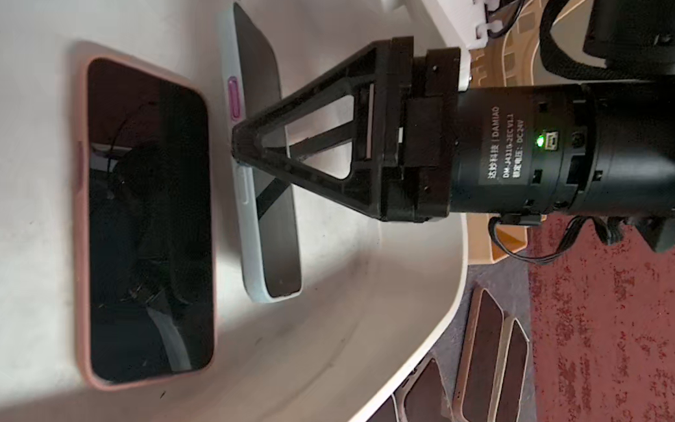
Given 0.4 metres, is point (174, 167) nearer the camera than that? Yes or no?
Yes.
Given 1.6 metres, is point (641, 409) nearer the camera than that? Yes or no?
Yes.
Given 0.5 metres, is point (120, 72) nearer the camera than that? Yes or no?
Yes.
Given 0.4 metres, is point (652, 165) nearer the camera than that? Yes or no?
Yes.
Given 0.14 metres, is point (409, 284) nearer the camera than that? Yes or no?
No.
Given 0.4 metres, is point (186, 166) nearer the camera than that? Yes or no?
Yes.
